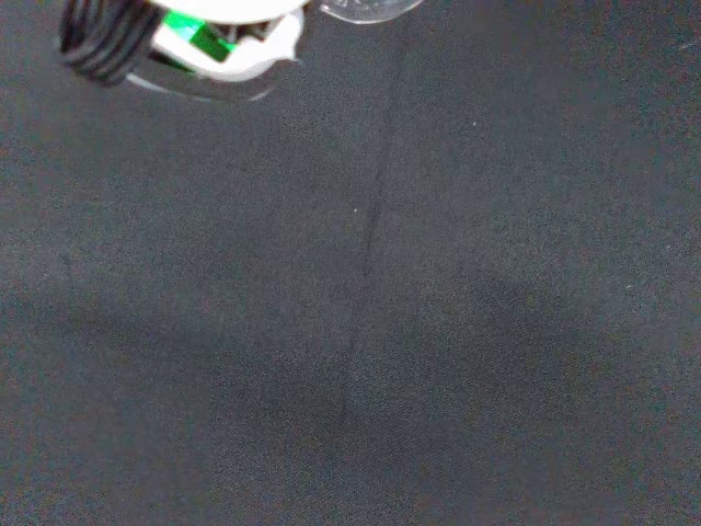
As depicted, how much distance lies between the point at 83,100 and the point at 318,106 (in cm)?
8.0

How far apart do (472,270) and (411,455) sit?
6.7 cm

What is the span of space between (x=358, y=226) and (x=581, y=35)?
0.133m

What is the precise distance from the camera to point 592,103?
10.50 inches

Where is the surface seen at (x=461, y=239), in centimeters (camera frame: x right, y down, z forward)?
(3.8, -0.9, 23.4)

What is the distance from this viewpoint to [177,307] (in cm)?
20.8

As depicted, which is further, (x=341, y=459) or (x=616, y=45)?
(x=616, y=45)

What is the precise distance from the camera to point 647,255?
245 mm

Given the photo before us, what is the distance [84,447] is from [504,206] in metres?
0.158

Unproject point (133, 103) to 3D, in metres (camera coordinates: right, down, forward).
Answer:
(-0.076, -0.055, 0.231)

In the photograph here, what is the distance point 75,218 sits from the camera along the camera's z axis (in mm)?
213

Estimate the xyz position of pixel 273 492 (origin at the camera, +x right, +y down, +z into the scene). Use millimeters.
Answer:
(-23, 66, 193)

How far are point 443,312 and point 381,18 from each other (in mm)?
121

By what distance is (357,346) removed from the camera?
0.213 m

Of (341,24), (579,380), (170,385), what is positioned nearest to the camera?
(170,385)

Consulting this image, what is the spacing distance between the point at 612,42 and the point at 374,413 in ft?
0.614

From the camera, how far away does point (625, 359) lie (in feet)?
0.748

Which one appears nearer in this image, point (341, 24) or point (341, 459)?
point (341, 459)

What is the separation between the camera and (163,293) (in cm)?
20.9

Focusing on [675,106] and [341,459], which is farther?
[675,106]

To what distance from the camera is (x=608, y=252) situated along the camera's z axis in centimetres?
24.3

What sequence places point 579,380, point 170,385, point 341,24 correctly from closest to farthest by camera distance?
point 170,385
point 579,380
point 341,24

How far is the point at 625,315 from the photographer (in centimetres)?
23.4
